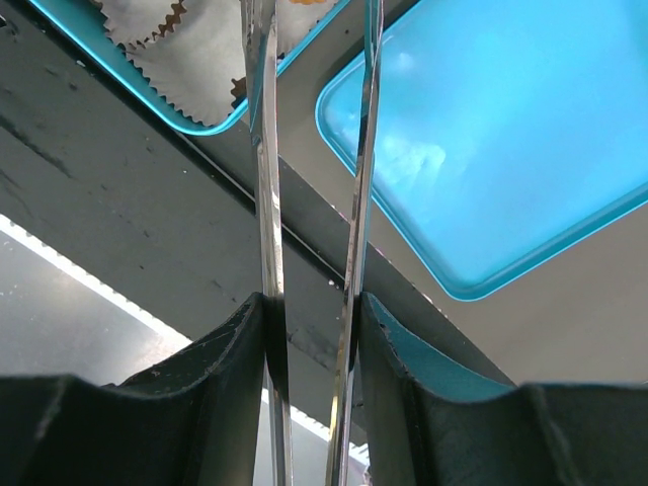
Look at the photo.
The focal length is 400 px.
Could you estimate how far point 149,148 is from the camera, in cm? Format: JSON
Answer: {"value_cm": 23.9}
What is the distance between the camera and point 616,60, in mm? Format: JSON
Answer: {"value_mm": 221}
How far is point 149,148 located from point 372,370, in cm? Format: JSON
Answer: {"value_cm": 20.0}
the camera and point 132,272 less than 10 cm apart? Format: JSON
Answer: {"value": false}
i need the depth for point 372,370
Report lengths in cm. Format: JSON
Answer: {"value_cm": 10.6}
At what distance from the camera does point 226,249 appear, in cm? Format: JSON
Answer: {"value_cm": 27.2}
